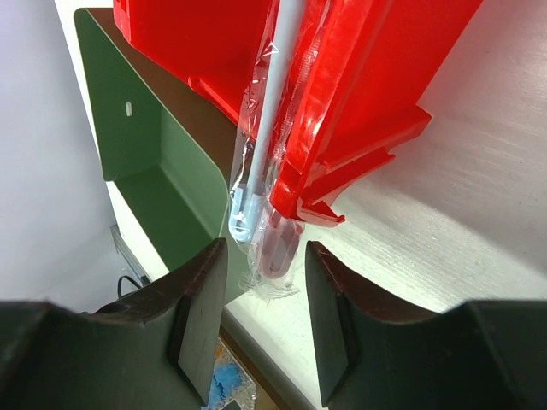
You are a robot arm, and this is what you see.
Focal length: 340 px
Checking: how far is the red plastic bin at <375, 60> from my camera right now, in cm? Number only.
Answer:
8.9
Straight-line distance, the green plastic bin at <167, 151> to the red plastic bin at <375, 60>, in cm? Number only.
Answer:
32.0
